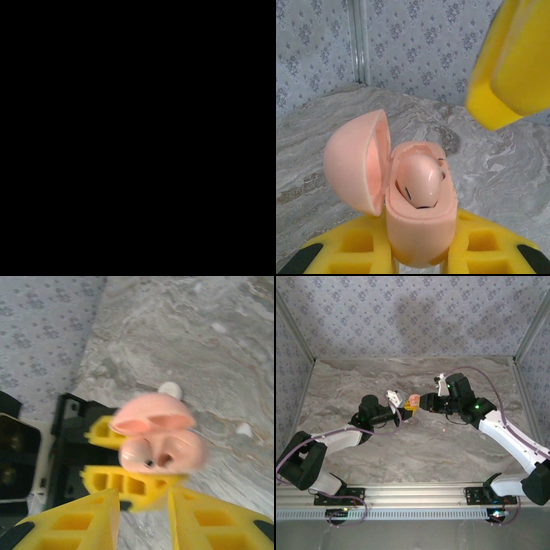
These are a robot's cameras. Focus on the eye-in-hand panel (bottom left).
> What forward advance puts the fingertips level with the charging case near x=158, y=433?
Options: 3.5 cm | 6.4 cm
3.5 cm
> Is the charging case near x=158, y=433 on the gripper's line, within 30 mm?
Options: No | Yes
Yes
